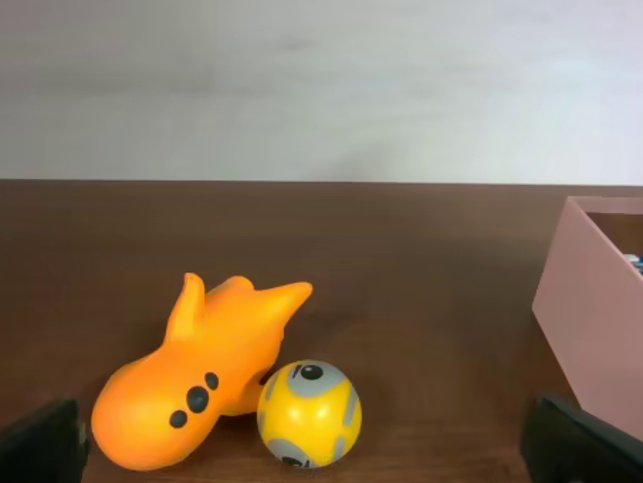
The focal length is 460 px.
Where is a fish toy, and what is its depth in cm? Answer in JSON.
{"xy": [200, 377], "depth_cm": 25.2}
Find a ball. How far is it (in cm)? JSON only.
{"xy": [307, 412], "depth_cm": 24.0}
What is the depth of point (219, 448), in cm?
27.5
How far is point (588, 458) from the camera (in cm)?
7.4
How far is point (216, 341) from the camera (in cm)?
27.3
